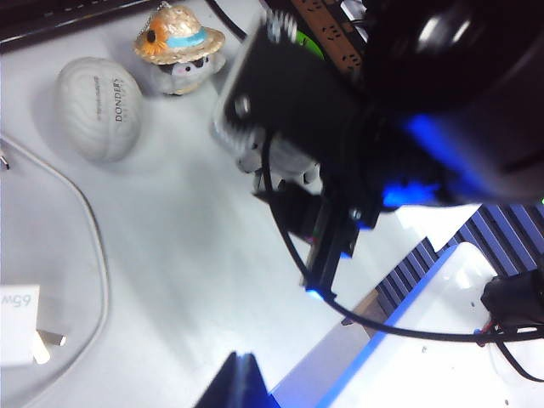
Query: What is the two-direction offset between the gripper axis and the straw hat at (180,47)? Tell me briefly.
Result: You'd go 0.071 m left and 0.040 m up.
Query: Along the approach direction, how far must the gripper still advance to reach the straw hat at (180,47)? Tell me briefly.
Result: 0.264 m.
